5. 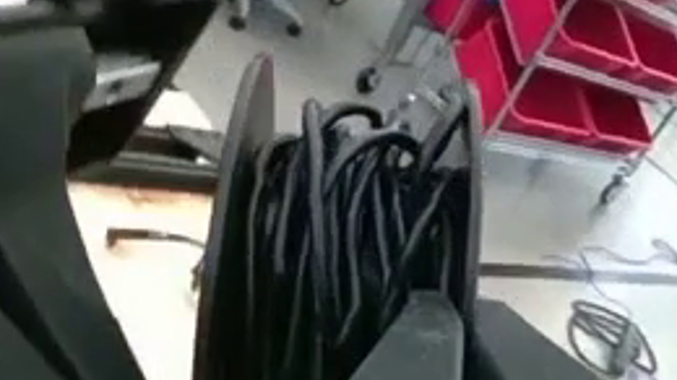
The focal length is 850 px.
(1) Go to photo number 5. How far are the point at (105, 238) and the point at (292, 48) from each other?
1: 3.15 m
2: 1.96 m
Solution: 1
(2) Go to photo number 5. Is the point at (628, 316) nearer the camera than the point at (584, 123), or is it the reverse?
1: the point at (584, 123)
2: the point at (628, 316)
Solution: 2
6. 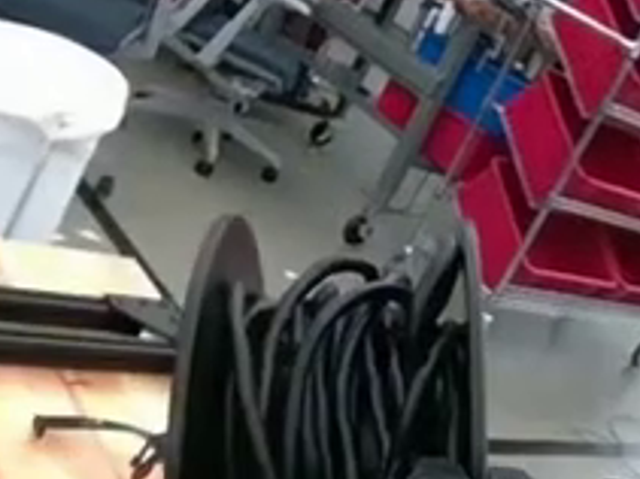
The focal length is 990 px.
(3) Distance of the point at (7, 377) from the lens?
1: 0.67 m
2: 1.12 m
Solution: 1
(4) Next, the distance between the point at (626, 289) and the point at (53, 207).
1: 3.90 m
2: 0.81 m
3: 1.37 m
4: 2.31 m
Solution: 4
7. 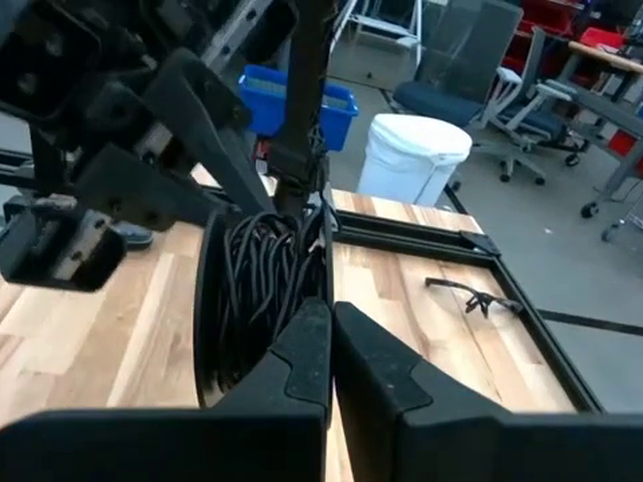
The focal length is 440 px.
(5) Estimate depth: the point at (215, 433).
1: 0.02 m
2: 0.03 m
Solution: 2
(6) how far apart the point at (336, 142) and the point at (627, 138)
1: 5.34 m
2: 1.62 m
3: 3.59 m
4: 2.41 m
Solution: 4
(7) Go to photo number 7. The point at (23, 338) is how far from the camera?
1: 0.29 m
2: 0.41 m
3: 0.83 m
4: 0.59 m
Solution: 2
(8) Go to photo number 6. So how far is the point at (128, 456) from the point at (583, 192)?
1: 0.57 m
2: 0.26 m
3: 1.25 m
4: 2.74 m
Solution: 4
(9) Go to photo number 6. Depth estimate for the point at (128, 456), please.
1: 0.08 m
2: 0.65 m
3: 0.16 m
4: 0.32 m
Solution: 2
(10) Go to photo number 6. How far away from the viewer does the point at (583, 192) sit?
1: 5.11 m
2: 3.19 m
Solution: 2
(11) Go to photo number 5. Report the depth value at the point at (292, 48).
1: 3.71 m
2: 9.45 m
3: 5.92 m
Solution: 1
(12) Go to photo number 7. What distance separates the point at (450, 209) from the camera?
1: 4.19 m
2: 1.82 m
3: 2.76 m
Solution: 3
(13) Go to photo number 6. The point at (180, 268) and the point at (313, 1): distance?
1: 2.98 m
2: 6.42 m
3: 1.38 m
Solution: 3
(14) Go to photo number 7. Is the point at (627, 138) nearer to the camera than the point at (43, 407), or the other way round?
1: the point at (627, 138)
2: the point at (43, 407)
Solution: 2
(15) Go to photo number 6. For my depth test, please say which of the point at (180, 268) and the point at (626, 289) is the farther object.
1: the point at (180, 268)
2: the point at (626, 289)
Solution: 2
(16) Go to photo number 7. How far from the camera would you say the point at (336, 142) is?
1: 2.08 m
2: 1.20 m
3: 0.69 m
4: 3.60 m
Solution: 1
